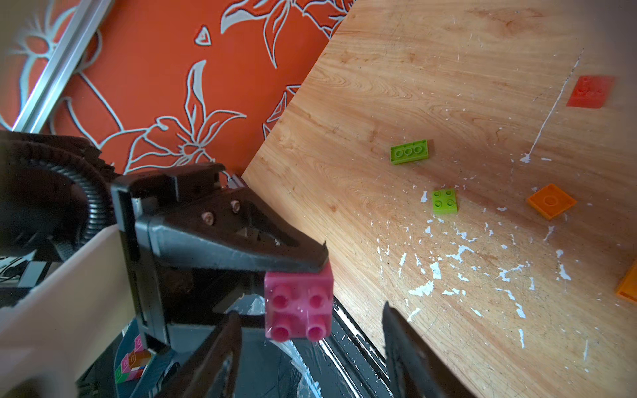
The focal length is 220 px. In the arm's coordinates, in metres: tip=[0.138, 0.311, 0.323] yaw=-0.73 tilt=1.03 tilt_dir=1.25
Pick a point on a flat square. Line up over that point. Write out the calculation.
Flat square: pixel (551, 200)
Going straight down, the gripper lands at: (336, 319)
Offset right in the image ≈ 0.167 m
Offset up in the image ≈ 0.121 m
Image right, in the arm's axes = (cos(yaw), sin(yaw)) = (cos(-0.73), sin(-0.73)) = (0.745, -0.667)
Image up, in the arm's axes = (-sin(yaw), cos(yaw)) = (0.667, 0.745)
Move = offset right × image right + offset up × image up = 0.167 × (0.745, -0.667) + 0.121 × (0.667, 0.745) = (0.205, -0.021) m
New position = tip + move = (0.138, 0.311) + (0.205, -0.021) = (0.343, 0.290) m
Distance to move = √(0.205² + (-0.021)²) = 0.206 m
Already lined up (within 0.02 m)? 0.206 ≥ 0.02, so no
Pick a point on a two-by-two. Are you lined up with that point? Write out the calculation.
Two-by-two: pixel (444, 202)
Going straight down, the gripper lands at: (336, 319)
Offset right in the image ≈ 0.052 m
Offset up in the image ≈ 0.143 m
Image right, in the arm's axes = (cos(yaw), sin(yaw)) = (cos(-0.73), sin(-0.73)) = (0.745, -0.667)
Image up, in the arm's axes = (-sin(yaw), cos(yaw)) = (0.667, 0.745)
Move = offset right × image right + offset up × image up = 0.052 × (0.745, -0.667) + 0.143 × (0.667, 0.745) = (0.134, 0.072) m
New position = tip + move = (0.138, 0.311) + (0.134, 0.072) = (0.272, 0.383) m
Distance to move = √(0.134² + 0.072²) = 0.152 m
Lined up (within 0.02 m)? 0.152 ≥ 0.02, so no
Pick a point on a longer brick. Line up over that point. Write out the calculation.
Longer brick: pixel (410, 152)
Going straight down, the gripper lands at: (336, 319)
Offset right in the image ≈ 0.019 m
Offset up in the image ≈ 0.248 m
Image right, in the arm's axes = (cos(yaw), sin(yaw)) = (cos(-0.73), sin(-0.73)) = (0.745, -0.667)
Image up, in the arm's axes = (-sin(yaw), cos(yaw)) = (0.667, 0.745)
Move = offset right × image right + offset up × image up = 0.019 × (0.745, -0.667) + 0.248 × (0.667, 0.745) = (0.180, 0.172) m
New position = tip + move = (0.138, 0.311) + (0.180, 0.172) = (0.318, 0.483) m
Distance to move = √(0.180² + 0.172²) = 0.249 m
Already lined up (within 0.02 m)? 0.249 ≥ 0.02, so no
